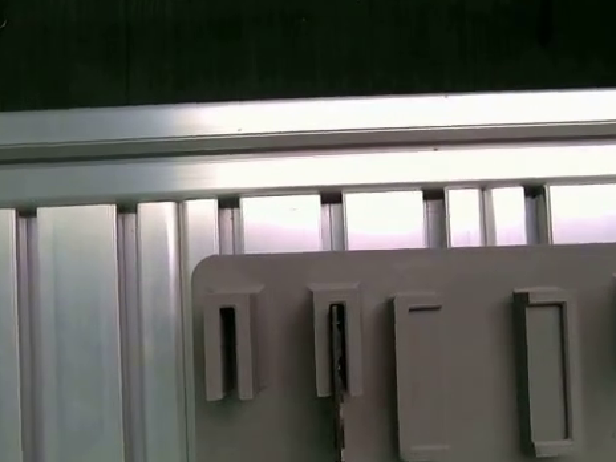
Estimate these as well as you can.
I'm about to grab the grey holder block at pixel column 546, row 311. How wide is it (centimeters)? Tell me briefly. Around 2.1cm across.
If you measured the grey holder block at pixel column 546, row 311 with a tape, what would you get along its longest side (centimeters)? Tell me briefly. It's 5.9cm long.
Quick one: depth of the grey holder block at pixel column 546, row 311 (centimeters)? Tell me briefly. 18.7cm from the camera.
